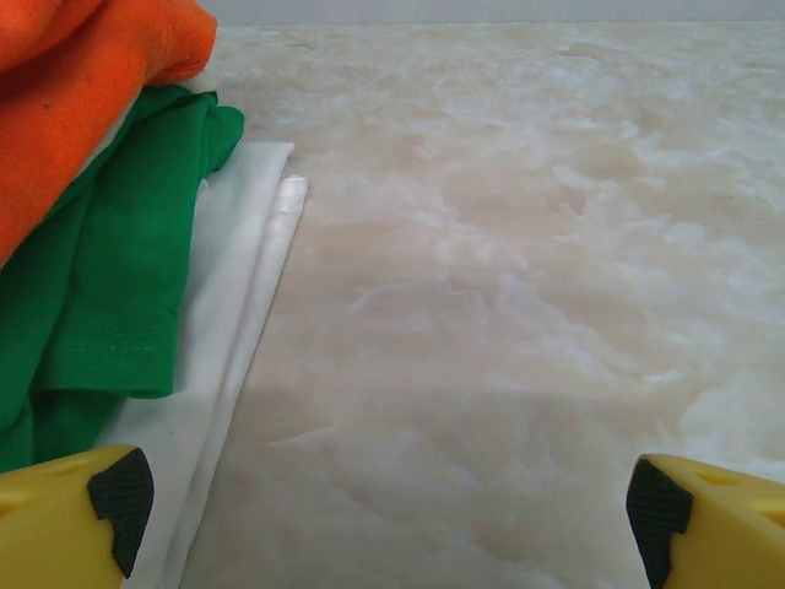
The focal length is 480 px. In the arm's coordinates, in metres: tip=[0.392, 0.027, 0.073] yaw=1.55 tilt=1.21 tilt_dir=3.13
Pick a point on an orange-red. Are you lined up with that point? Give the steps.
Orange-red: at (74, 100)
Going straight down, the gripper lands at: (391, 562)
Gap right in the image: about -0.083 m
Gap up in the image: about 0.084 m
Image right, in the arm's axes = (cos(yaw), sin(yaw)) = (cos(1.55), sin(1.55)) = (0.021, 1.000)
Image up, in the arm's axes = (-sin(yaw), cos(yaw)) = (-1.000, 0.021)
Move = gap right * image right + gap up * image up = -0.083 * (0.021, 1.000) + 0.084 * (-1.000, 0.021) = (-0.086, -0.081) m
Target = tip + move = (0.392, 0.027) + (-0.086, -0.081) = (0.306, -0.054) m
Distance to move = sqrt((-0.086)^2 + (-0.081)^2) = 0.118 m
Lined up (within 0.02 m)? 0.118 >= 0.02, so no
